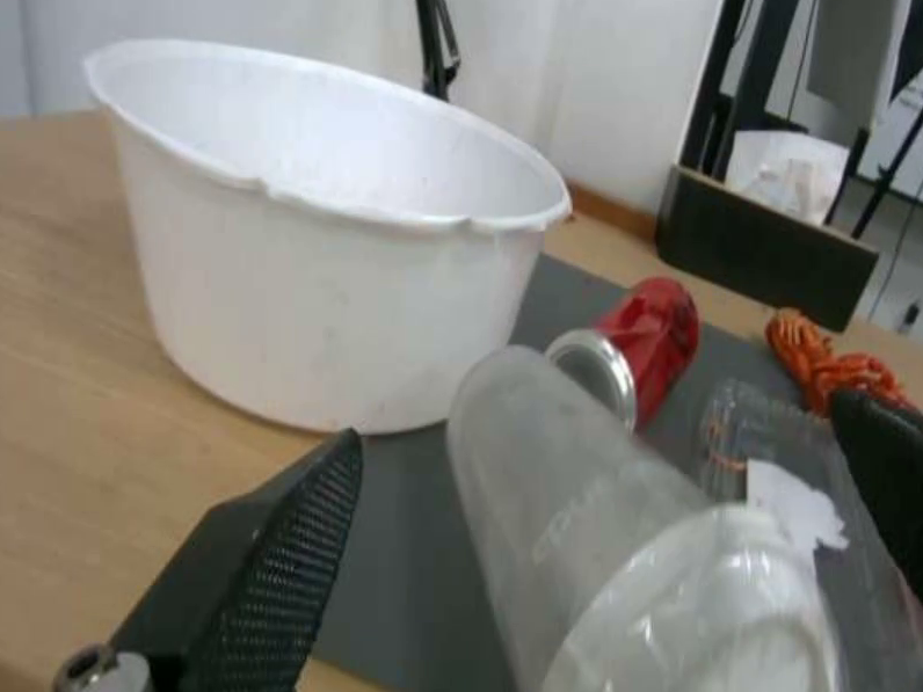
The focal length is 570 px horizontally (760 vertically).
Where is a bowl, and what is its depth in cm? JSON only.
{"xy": [325, 256], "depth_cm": 21.1}
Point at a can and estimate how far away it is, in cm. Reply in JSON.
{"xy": [638, 330], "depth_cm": 31.5}
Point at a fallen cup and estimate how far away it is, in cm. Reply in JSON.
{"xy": [638, 582], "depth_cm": 12.5}
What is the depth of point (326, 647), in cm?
18.9
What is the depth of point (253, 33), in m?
0.73
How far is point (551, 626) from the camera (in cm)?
13.8
